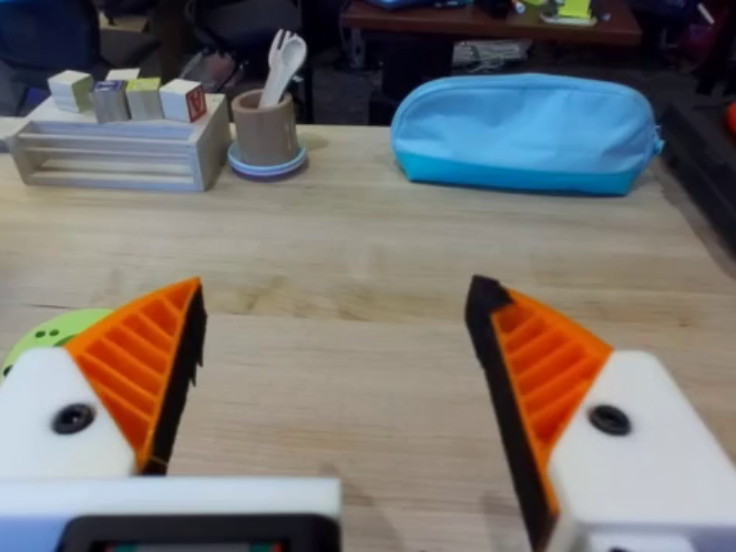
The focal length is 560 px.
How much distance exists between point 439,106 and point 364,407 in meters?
0.299

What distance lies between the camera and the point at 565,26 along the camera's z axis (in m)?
1.277

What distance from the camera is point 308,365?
0.367 m

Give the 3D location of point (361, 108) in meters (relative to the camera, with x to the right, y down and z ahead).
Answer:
(-0.039, -0.863, 2.868)

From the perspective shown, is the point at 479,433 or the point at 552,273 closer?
the point at 479,433

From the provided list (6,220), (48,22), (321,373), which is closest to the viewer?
(321,373)

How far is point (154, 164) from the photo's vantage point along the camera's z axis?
52.7 centimetres

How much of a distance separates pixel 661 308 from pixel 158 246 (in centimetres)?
39.2

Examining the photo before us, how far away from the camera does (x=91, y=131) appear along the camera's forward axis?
1.706ft

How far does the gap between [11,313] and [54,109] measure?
0.249m

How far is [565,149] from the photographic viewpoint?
20.15 inches

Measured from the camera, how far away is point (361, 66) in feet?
10.643

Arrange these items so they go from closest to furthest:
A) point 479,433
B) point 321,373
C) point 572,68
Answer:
point 479,433, point 321,373, point 572,68

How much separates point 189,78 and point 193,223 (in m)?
2.542

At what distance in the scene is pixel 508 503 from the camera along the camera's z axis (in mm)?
302

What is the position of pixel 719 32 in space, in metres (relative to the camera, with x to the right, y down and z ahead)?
(1.352, -0.940, 2.247)

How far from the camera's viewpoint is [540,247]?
0.475 metres

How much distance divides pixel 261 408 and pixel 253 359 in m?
0.041

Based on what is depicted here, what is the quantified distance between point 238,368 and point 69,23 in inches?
74.29

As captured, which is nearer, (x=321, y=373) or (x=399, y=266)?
(x=321, y=373)

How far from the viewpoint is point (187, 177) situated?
1.716 feet

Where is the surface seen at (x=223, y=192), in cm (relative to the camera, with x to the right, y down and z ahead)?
(-13.8, -8.0, 52.5)
